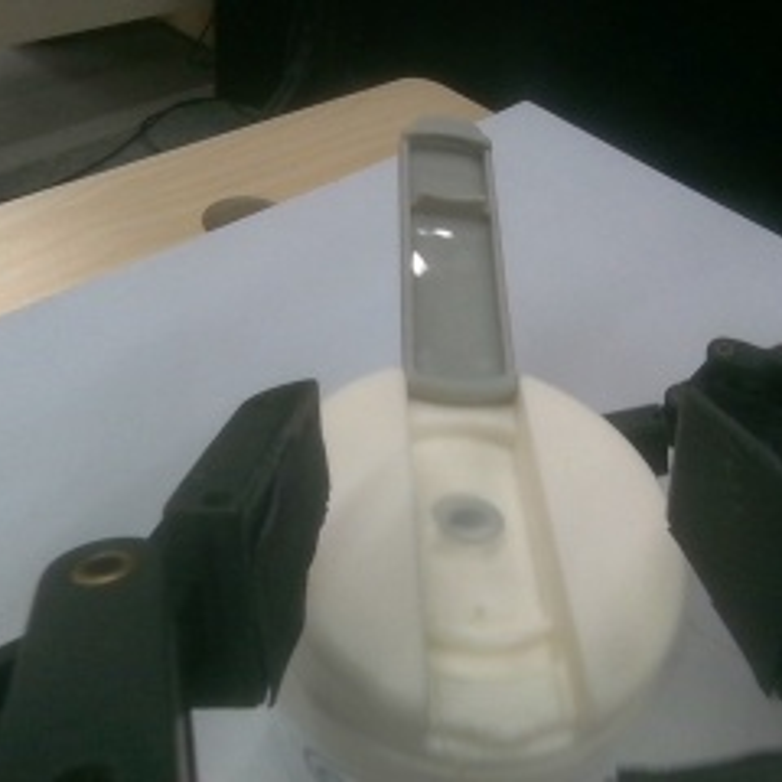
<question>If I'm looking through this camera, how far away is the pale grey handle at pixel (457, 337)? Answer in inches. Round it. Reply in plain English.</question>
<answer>Along the camera's viewing axis, the pale grey handle at pixel (457, 337) is 6 in out.</answer>
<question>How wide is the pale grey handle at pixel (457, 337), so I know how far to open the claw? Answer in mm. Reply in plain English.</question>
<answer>The real width of the pale grey handle at pixel (457, 337) is roughly 24 mm.</answer>
